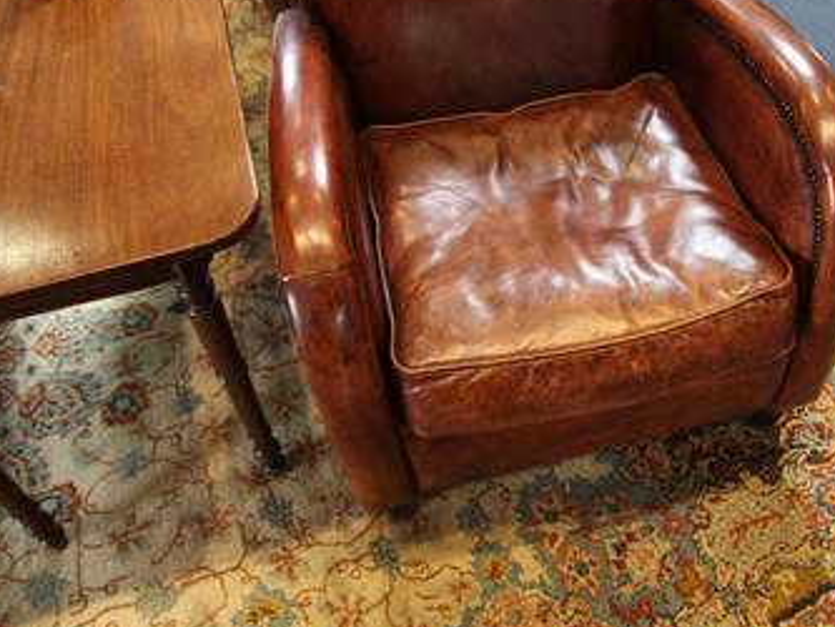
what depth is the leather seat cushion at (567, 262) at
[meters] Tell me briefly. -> About 1.39 m.
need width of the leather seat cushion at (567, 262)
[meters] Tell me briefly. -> roughly 0.58 m
